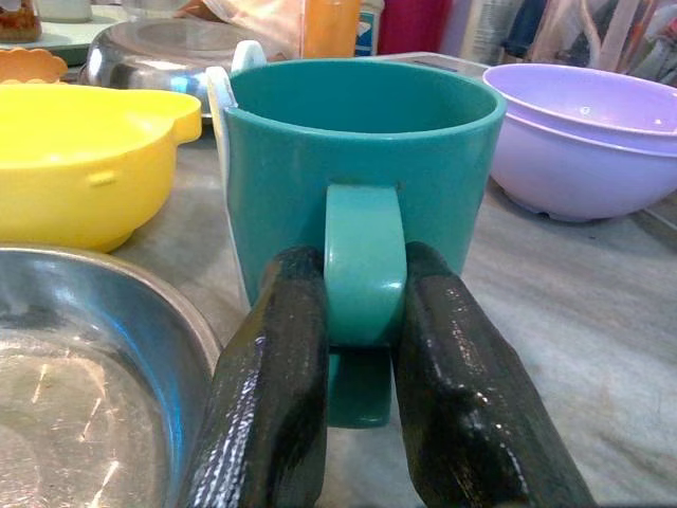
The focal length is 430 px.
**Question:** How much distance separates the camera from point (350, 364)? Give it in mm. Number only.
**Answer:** 83

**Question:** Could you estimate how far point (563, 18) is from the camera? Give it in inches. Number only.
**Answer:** 13.4

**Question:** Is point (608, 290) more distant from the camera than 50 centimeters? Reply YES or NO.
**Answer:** NO

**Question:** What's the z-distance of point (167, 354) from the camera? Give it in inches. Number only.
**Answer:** 5.2

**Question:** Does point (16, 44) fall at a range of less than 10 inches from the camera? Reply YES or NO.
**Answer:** NO

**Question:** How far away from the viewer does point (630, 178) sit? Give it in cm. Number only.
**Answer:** 23.7

